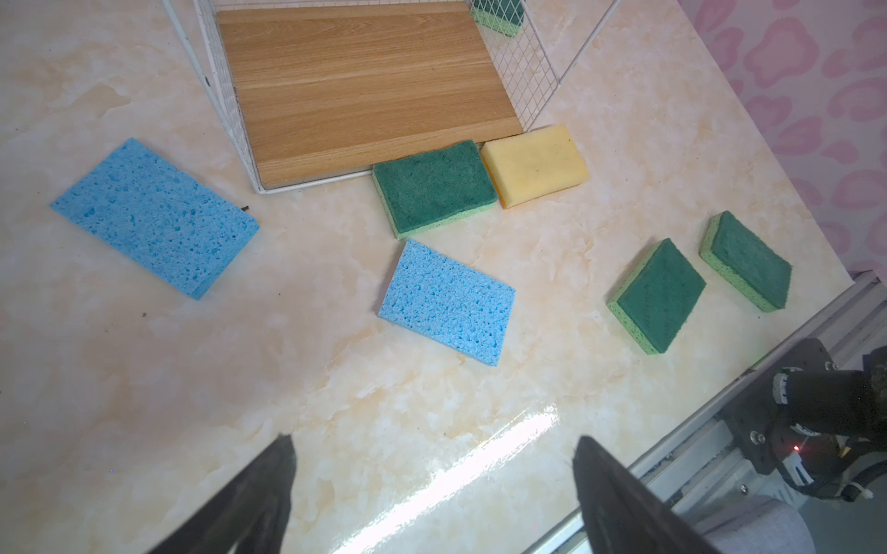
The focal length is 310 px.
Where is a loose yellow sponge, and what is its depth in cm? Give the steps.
Pixel: (536, 164)
Endpoints: (524, 133), (545, 195)
Size in the image = √((545 − 524)² + (195 − 133)²) = 65 px
Actual size ≈ 7.3 cm
Distance from the camera = focal length × actual size ÷ size in the image = 310 × 7.3 ÷ 65 = 34.8 cm
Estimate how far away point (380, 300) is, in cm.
29.0
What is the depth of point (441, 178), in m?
0.316
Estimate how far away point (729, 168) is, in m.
0.463
